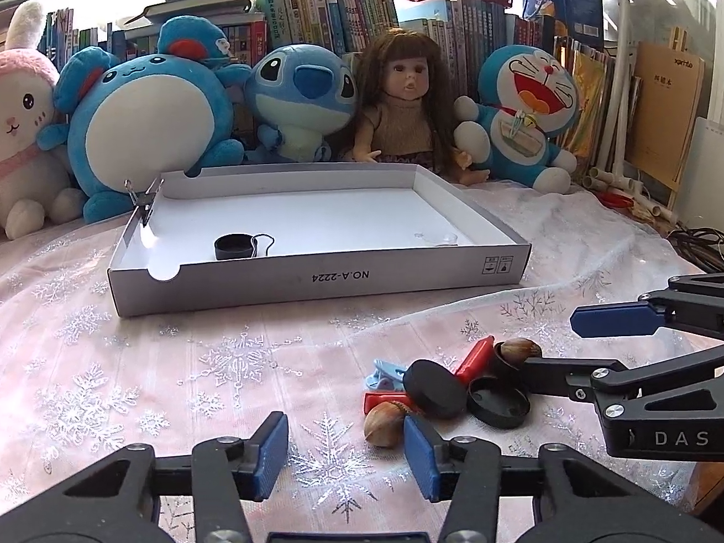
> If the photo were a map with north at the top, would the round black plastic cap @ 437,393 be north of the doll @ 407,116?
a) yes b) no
b
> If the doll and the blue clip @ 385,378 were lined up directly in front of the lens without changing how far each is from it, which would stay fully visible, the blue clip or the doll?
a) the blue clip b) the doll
a
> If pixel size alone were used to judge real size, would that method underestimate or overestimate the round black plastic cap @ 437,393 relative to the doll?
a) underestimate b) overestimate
b
